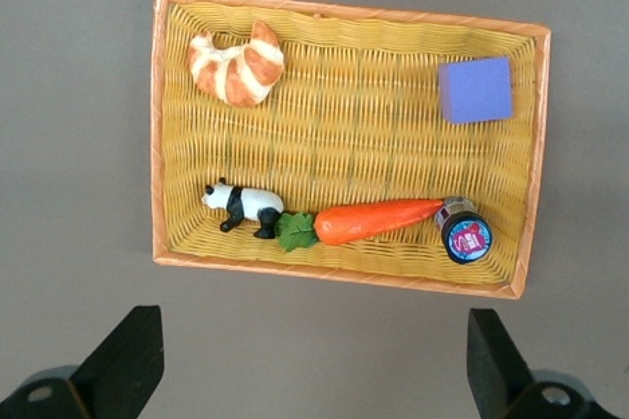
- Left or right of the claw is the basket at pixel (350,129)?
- right
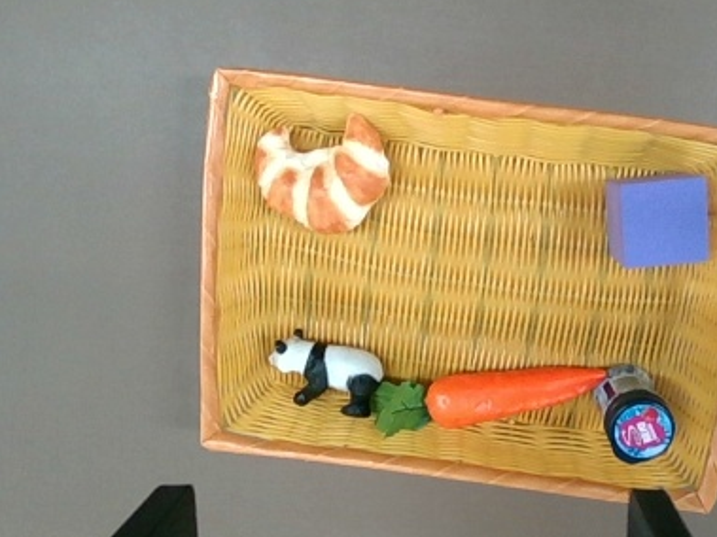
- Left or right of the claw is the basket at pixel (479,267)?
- right
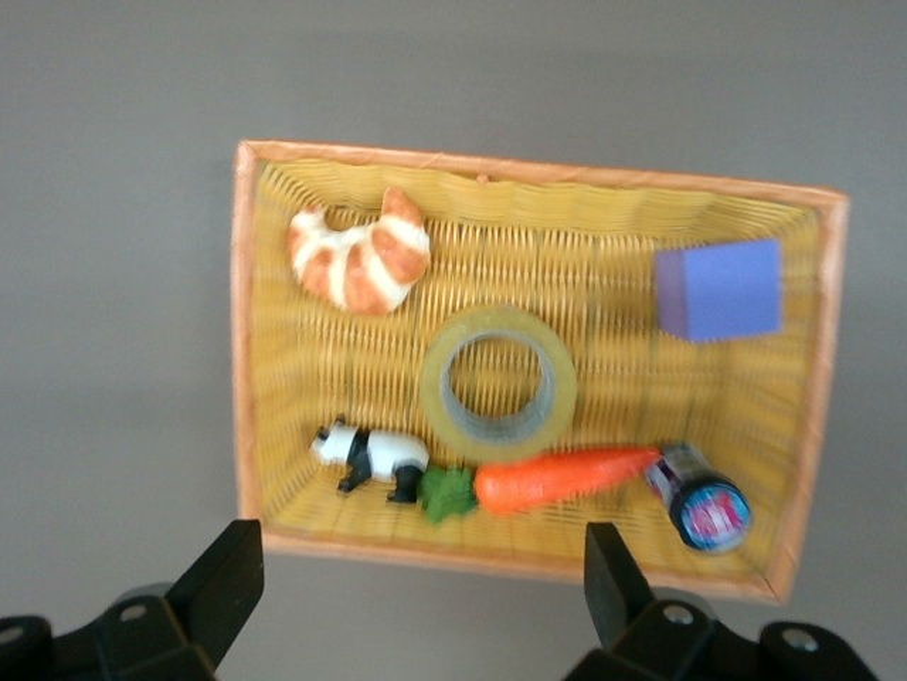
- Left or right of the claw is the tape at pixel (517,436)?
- right
